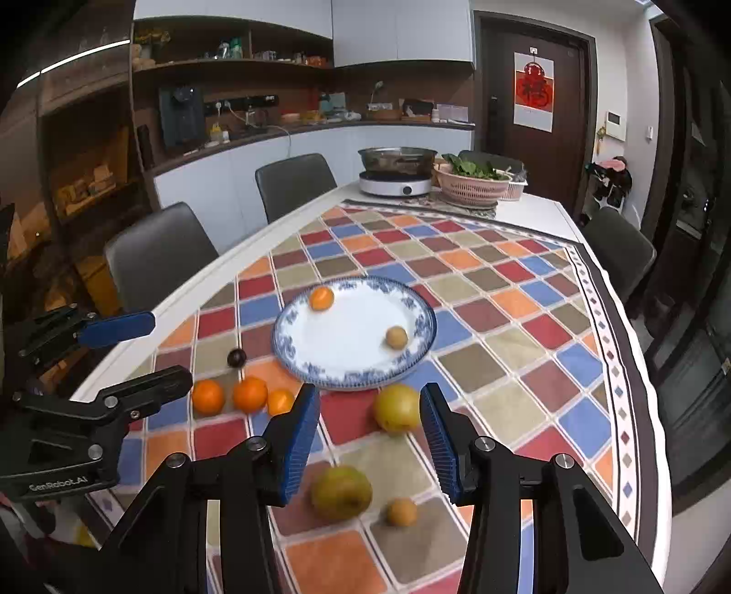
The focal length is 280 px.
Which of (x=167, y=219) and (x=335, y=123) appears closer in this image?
(x=167, y=219)

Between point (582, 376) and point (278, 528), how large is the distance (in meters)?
0.393

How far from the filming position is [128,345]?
1.201ft

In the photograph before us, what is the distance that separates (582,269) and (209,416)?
73.4 cm

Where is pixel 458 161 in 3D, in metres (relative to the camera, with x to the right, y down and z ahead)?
(0.297, -0.515, 0.813)

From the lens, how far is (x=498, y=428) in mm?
255

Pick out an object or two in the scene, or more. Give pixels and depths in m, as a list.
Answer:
- yellow pear [397,407]: 0.240 m
- dark plum [236,357]: 0.320 m
- green pear [341,491]: 0.180 m
- blue-and-white plate [292,333]: 0.369 m
- small brown fruit [396,337]: 0.335 m
- metal pot [394,166]: 0.763 m

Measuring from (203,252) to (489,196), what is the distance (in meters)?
0.941

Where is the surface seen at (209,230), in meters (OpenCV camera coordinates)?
(-0.680, -0.360, 1.018)

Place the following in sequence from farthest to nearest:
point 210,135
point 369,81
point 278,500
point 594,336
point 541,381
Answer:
point 369,81
point 210,135
point 594,336
point 541,381
point 278,500

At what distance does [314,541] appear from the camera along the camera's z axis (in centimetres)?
17.8

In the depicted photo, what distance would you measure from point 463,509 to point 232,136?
184.4 centimetres

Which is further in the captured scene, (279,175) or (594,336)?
(279,175)

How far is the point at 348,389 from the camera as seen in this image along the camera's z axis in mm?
290

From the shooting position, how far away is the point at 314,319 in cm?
39.7

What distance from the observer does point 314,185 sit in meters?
1.024

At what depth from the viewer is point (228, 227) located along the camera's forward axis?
1.113 metres

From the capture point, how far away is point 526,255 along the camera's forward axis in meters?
0.542
